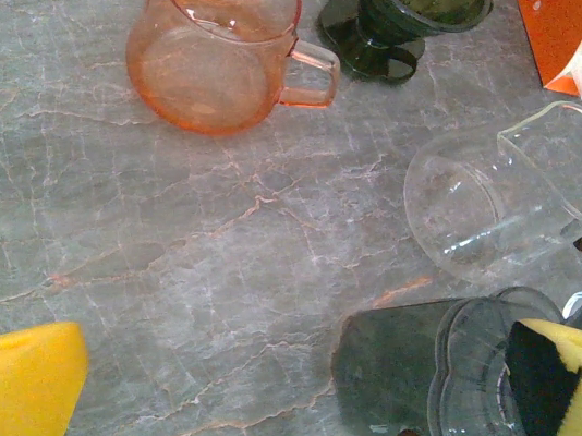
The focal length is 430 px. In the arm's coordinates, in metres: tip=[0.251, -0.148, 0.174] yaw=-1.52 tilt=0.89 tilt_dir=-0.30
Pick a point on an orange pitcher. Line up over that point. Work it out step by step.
Orange pitcher: pixel (213, 41)
Going straight down, the gripper lands at: (182, 349)
Gap right in the picture ≈ -0.007 m, ignoring height (the point only appears right of the landing spot because of the viewpoint)
Gap up in the picture ≈ 0.154 m
Picture right, in the arm's axes = (cos(yaw), sin(yaw)) = (cos(-1.52), sin(-1.52)) = (0.051, -0.999)
Picture up, in the arm's axes = (-sin(yaw), cos(yaw)) = (0.999, 0.051)
Move = gap right * picture right + gap up * picture up = -0.007 * (0.051, -0.999) + 0.154 * (0.999, 0.051) = (0.153, 0.015) m
Goal = tip + move = (0.251, -0.148) + (0.153, 0.015) = (0.404, -0.133) m
Distance to move = sqrt(0.153^2 + 0.015^2) = 0.154 m
Lined up before the move (within 0.02 m)? 0.154 >= 0.02, so no
